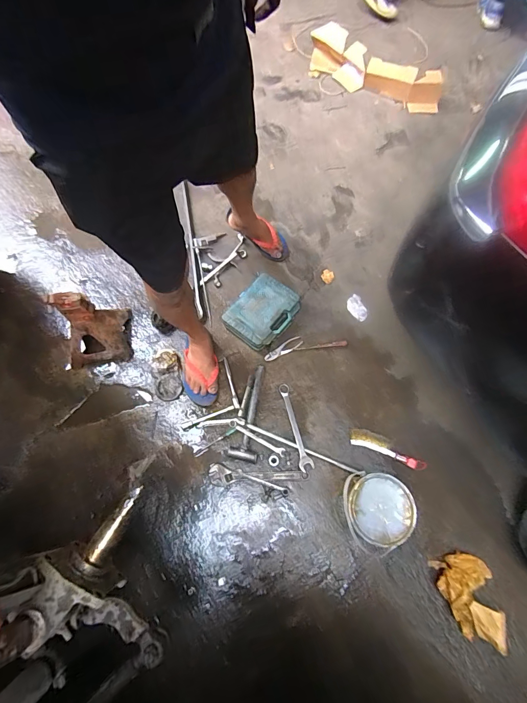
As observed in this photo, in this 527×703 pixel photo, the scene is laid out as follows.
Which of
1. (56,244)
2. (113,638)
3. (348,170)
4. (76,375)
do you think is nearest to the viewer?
(113,638)

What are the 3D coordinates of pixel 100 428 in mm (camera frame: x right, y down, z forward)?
(-499, 235, 1078)

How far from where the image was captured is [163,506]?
1005mm

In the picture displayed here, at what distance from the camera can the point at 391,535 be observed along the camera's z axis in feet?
2.71

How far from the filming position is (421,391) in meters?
1.13

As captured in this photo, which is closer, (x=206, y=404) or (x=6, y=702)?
(x=6, y=702)

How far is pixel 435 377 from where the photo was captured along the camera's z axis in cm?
114.1

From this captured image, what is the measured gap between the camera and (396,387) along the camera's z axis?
1.14 meters

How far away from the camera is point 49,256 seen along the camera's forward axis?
1.27 m

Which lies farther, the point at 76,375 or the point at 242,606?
the point at 76,375

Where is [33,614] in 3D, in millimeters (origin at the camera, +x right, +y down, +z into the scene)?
(-310, 355, 477)

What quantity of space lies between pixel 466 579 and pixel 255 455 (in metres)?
0.63

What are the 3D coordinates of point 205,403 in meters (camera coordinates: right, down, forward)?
(-0.184, 0.163, 1.110)

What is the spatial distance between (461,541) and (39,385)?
1.32 metres

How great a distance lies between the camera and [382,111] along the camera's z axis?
153.4 centimetres

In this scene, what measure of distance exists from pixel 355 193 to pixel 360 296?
449 millimetres

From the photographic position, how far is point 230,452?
1054 mm

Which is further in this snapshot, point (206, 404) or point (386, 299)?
point (386, 299)

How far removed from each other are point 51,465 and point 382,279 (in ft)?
4.01

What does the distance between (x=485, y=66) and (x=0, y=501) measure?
2584mm

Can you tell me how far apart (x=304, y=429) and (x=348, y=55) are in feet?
5.25

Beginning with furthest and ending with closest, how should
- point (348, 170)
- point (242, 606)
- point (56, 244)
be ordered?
point (348, 170)
point (56, 244)
point (242, 606)

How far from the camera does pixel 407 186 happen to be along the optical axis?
139.5 cm
